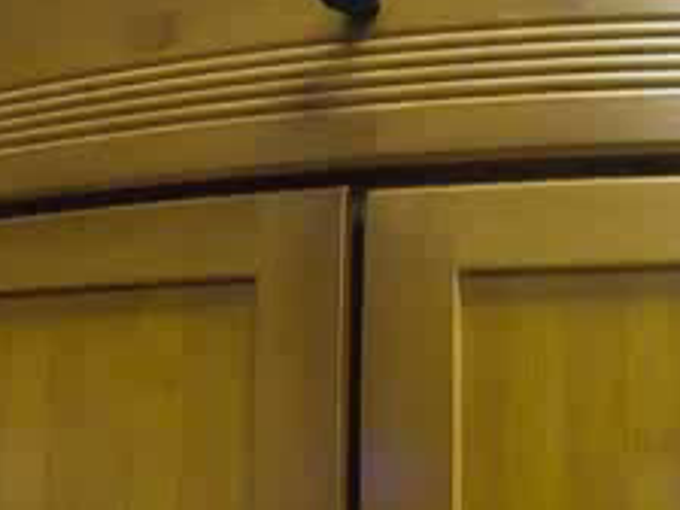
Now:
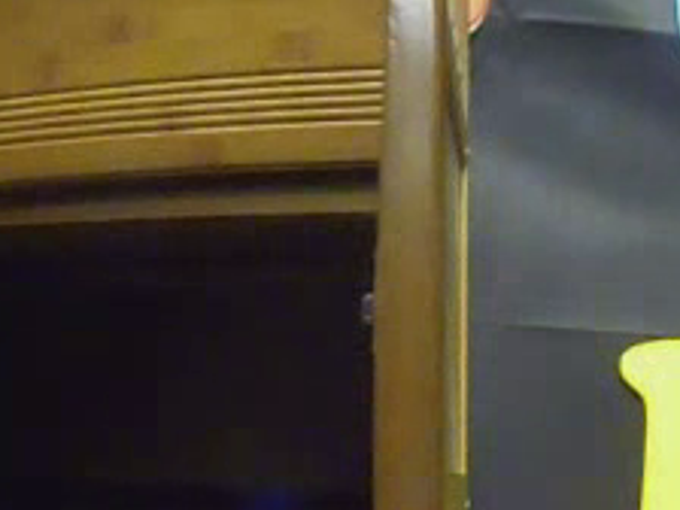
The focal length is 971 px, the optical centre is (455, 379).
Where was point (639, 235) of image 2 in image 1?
out of view
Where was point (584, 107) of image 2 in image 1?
out of view
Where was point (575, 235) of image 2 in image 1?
out of view
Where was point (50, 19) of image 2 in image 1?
out of view
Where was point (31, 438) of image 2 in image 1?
hidden
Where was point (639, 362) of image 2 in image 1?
out of view
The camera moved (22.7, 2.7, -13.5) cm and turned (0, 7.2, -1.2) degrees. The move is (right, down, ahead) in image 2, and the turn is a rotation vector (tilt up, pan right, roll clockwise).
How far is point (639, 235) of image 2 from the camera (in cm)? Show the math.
In image 1: out of view, so can't triangulate
Depth by eye ≈ 101.7 cm
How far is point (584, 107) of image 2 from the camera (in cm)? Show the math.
In image 1: out of view, so can't triangulate
Depth by eye ≈ 102.9 cm
